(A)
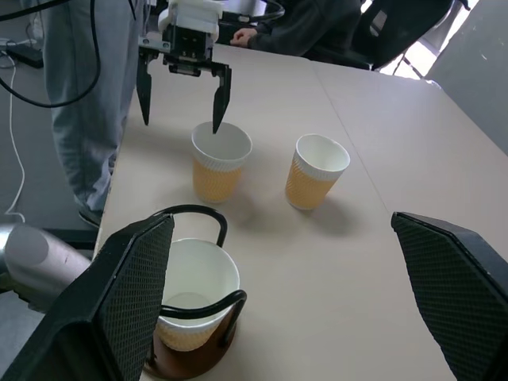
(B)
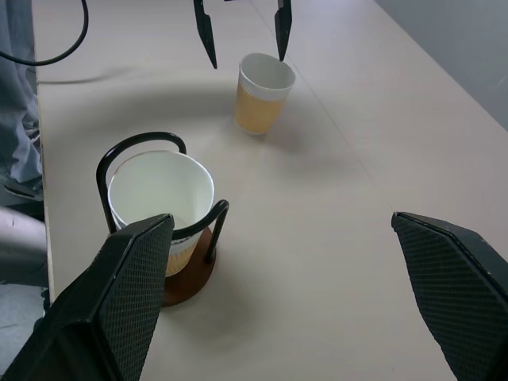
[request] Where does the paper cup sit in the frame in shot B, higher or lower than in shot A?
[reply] higher
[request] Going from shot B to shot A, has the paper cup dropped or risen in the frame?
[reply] dropped
